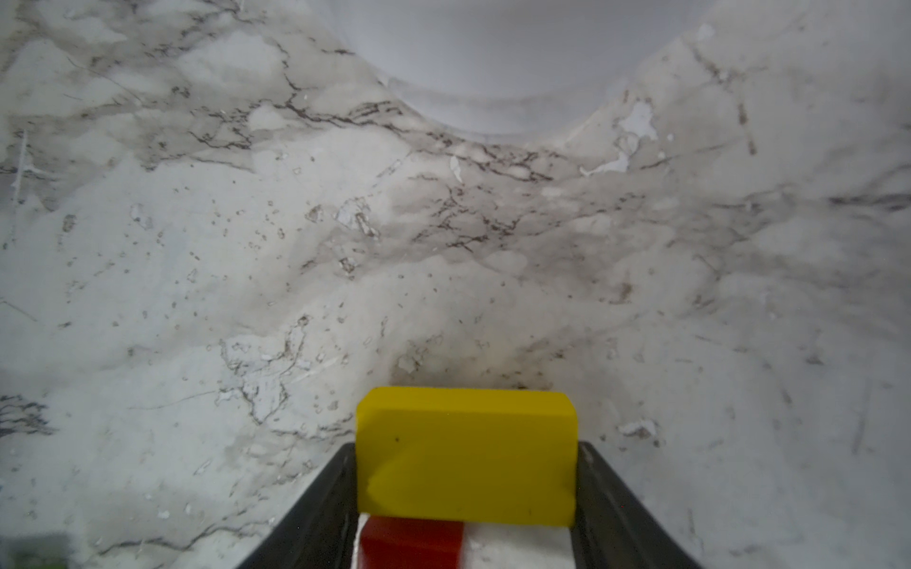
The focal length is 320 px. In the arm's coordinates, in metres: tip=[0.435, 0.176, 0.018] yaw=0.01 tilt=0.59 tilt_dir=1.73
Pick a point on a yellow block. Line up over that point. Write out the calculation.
Yellow block: at (466, 454)
Going straight down, the gripper lands at: (459, 464)
Gap right in the picture ≈ 0.002 m
Gap up in the picture ≈ 0.007 m
Picture right, in the arm's axes = (cos(yaw), sin(yaw)) = (cos(0.01), sin(0.01)) = (1.000, 0.010)
Picture up, in the arm's axes = (-sin(yaw), cos(yaw)) = (-0.010, 1.000)
Move = gap right × picture right + gap up × picture up = 0.002 × (1.000, 0.010) + 0.007 × (-0.010, 1.000) = (0.002, 0.007) m
Target = tip + move = (0.435, 0.176) + (0.002, 0.007) = (0.437, 0.183) m
Length of the move = √(0.002² + 0.007²) = 0.007 m
Lined up already (within 0.02 m)? 0.007 < 0.02, so yes
